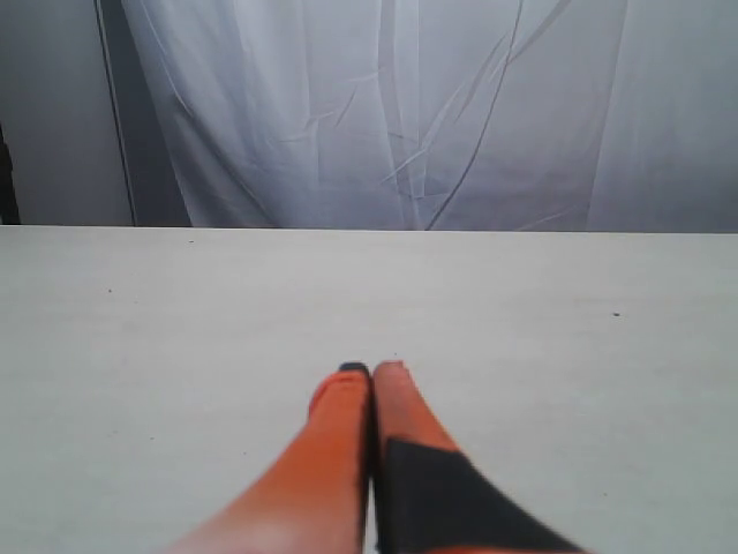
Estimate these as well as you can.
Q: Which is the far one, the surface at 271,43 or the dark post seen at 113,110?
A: the dark post seen at 113,110
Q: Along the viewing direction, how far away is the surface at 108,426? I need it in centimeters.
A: ~39.8 cm
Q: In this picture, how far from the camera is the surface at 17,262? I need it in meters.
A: ~0.615 m
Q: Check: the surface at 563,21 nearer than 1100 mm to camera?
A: yes
